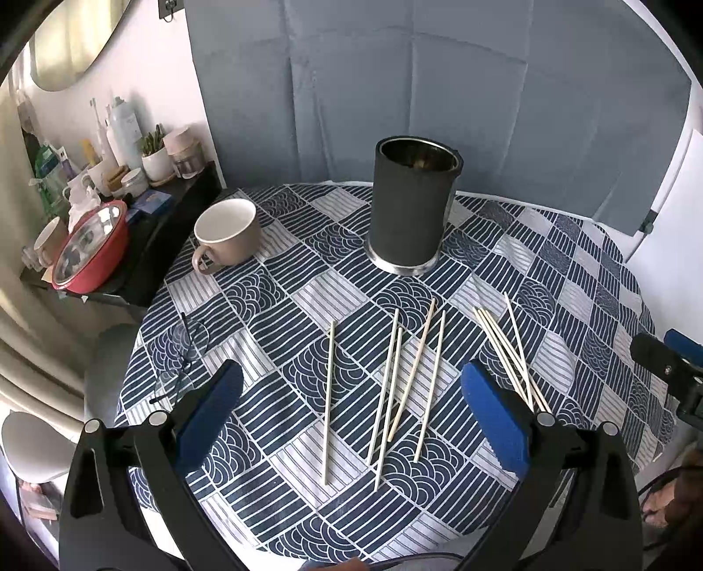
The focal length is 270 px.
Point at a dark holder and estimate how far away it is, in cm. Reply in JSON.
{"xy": [416, 171], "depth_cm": 26.2}
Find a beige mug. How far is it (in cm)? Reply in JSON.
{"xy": [218, 233], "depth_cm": 37.9}
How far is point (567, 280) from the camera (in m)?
0.382
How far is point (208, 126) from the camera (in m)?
0.415
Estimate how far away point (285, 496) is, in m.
0.207
